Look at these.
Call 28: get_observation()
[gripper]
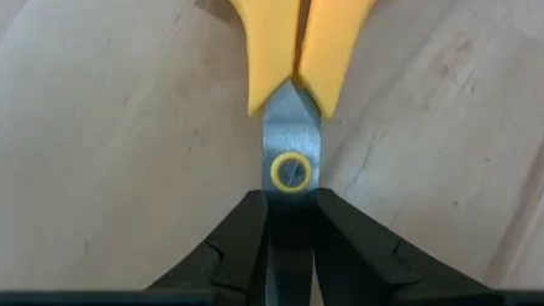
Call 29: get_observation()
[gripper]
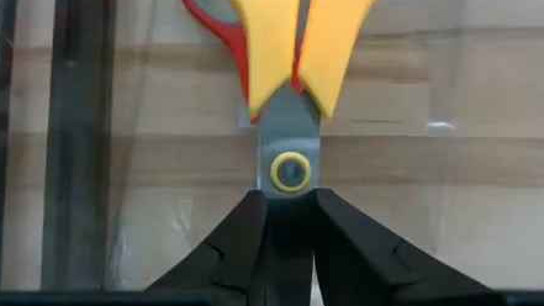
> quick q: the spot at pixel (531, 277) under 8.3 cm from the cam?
no
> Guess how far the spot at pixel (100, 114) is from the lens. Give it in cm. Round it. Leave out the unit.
19
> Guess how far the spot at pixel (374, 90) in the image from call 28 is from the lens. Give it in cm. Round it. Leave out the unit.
12
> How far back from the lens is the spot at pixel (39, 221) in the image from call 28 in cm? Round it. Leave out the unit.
11
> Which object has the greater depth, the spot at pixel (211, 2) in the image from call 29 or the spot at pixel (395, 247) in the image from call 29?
spot at pixel (211, 2) in the image from call 29
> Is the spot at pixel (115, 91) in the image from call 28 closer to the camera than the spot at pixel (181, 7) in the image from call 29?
yes
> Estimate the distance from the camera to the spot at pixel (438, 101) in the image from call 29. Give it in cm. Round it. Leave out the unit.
18
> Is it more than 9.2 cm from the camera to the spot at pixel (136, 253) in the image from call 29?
yes
